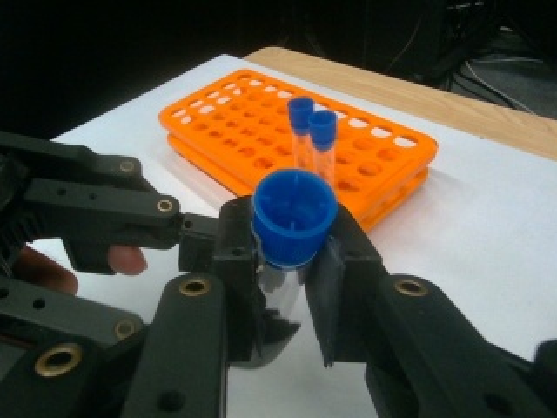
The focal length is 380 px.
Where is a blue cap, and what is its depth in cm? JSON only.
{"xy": [321, 121], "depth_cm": 21.1}
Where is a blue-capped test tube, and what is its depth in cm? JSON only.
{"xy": [301, 105], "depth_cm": 22.5}
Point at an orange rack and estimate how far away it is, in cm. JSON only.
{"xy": [227, 124], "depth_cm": 35.7}
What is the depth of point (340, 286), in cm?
7.6
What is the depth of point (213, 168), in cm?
35.3
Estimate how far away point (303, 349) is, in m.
0.24
